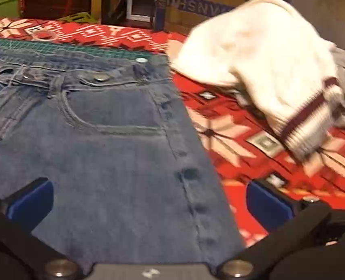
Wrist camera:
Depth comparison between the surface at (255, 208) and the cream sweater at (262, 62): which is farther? The cream sweater at (262, 62).
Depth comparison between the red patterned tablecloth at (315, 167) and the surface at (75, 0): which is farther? The surface at (75, 0).
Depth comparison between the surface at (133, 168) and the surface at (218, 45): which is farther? The surface at (218, 45).
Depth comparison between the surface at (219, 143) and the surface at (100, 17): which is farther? The surface at (100, 17).
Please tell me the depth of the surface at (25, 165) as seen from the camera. Roughly 23.2 centimetres.
